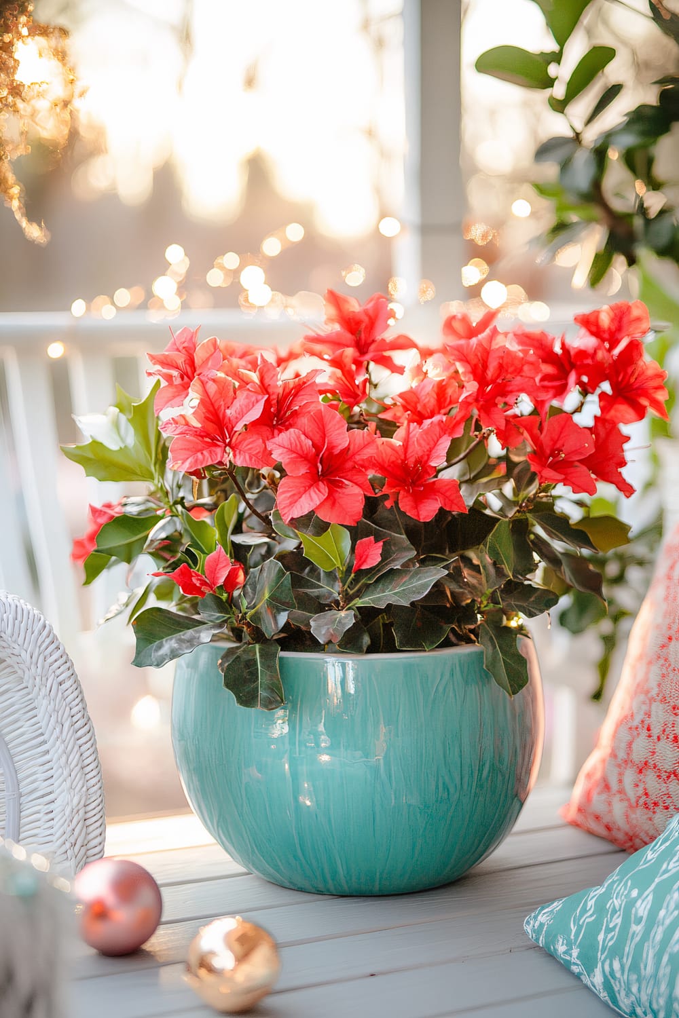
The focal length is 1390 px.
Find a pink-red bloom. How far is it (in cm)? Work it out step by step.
Pixel: (324, 468)
Edges: (324, 404), (324, 519)
Span in the image = 519 − 404 = 115 px
Actual span ≈ 8.2 cm
Depth = focal length × actual span ÷ span in the image = 1390 × 8.2 ÷ 115 = 99.1 cm
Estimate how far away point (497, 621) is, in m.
1.07
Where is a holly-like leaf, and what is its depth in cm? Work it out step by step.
Pixel: (399, 586)
Edges: (352, 602), (445, 572)
Span in the image = √((445 − 352)² + (602 − 572)²) = 98 px
Actual span ≈ 7.2 cm
Depth = focal length × actual span ÷ span in the image = 1390 × 7.2 ÷ 98 = 102.1 cm
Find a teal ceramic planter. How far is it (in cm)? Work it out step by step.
Pixel: (358, 765)
Edges: (181, 769), (538, 763)
Span in the image = √((538 − 181)² + (769 − 763)²) = 357 px
Actual span ≈ 27.6 cm
Depth = focal length × actual span ÷ span in the image = 1390 × 27.6 ÷ 357 = 107.5 cm
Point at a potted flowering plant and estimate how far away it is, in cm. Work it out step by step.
Pixel: (365, 564)
Edges: (240, 857), (483, 315)
Span in the image = √((483 − 240)² + (857 − 315)²) = 594 px
Actual span ≈ 45.9 cm
Depth = focal length × actual span ÷ span in the image = 1390 × 45.9 ÷ 594 = 107.4 cm
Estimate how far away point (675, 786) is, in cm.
118.3
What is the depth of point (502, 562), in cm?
104.5
